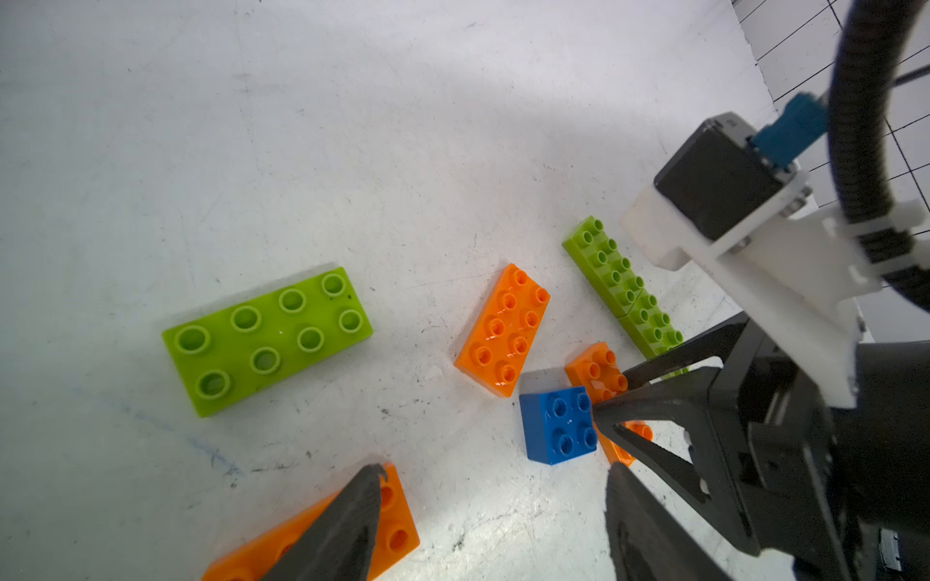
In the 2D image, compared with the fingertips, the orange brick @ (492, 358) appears higher.
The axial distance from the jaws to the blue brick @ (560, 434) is 5.2 cm.
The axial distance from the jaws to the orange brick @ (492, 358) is 7.0 cm.
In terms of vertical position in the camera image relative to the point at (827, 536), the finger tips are further up.
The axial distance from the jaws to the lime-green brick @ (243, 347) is 3.5 cm.
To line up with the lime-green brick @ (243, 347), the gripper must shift left.
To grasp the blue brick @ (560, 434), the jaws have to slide right.
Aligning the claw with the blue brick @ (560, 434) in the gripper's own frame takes 4.2 cm right and 4.4 cm down.
